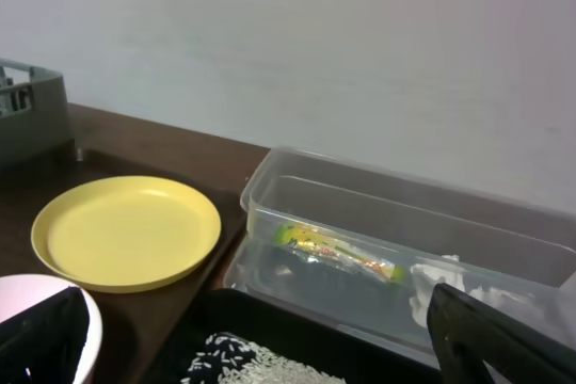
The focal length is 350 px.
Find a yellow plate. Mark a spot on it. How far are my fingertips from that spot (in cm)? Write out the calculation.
Where the fingertips would meet: pixel (250, 317), depth ≈ 9.5 cm
Yellow plate: pixel (127, 230), depth ≈ 37.5 cm
Ahead = object depth − fingertip depth = 37.5 − 9.5 = 28.0 cm
Right of the fingertips ≈ -13.3 cm
Down from the fingertips ≈ 0.9 cm
Straight-line distance = √(ahead² + right² + down²) = √(28.0² + (-13.3)² + 0.9²) = 31.0 cm
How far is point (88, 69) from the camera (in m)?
0.668
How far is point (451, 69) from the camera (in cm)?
50.0
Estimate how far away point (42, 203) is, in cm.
40.1
